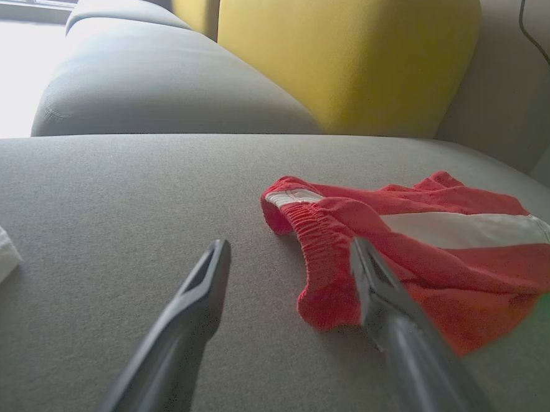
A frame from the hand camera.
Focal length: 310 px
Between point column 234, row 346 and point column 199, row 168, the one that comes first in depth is point column 234, row 346.
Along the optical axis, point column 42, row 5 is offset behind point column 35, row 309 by 2.716 m.
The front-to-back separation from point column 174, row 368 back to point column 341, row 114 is 0.663 m.
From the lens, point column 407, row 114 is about 0.721 m away.
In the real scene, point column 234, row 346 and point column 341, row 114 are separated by 0.653 m, point to point.
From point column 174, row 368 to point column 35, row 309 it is 0.160 m.
